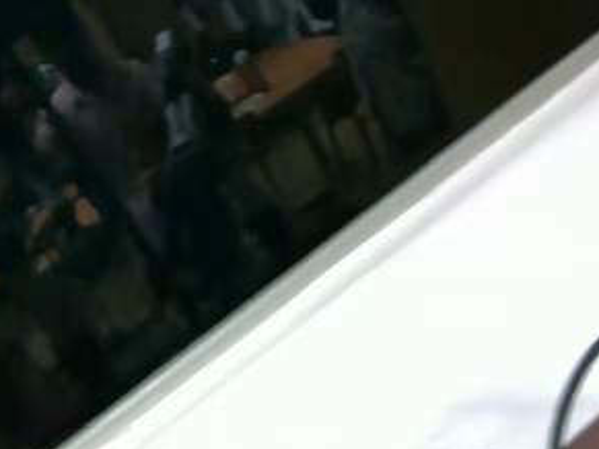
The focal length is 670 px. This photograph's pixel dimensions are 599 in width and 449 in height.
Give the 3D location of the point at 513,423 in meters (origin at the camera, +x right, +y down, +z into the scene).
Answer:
(0.235, 0.220, 0.744)

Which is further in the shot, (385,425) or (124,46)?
(385,425)

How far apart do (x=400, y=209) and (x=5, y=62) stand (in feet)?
1.22

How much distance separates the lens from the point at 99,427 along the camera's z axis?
1.875 ft

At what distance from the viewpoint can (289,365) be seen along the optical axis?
60.3cm

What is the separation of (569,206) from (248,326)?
1.175 feet

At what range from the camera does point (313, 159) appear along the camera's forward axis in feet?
2.20

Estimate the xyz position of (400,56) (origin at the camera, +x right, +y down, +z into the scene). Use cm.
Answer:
(9.9, -16.7, 69.3)

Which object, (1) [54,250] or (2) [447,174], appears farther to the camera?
(2) [447,174]

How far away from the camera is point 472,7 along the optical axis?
71.8 cm

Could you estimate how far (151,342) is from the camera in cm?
63.0

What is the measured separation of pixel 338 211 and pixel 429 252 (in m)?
0.10

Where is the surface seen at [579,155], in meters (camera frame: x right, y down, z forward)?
(0.280, -0.068, 0.702)

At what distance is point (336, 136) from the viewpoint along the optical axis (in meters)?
0.68

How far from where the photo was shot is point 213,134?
0.63 m

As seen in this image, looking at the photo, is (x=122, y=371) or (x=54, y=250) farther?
(x=122, y=371)

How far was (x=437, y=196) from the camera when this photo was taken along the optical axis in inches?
25.20

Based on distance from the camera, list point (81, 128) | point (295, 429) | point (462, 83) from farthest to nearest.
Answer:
point (462, 83)
point (295, 429)
point (81, 128)

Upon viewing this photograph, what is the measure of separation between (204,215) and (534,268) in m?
0.34

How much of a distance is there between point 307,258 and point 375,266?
66 mm

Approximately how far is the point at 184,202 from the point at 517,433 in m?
0.45

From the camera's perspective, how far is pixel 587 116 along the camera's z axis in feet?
2.29

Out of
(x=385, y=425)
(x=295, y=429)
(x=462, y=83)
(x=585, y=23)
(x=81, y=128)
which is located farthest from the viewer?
(x=585, y=23)
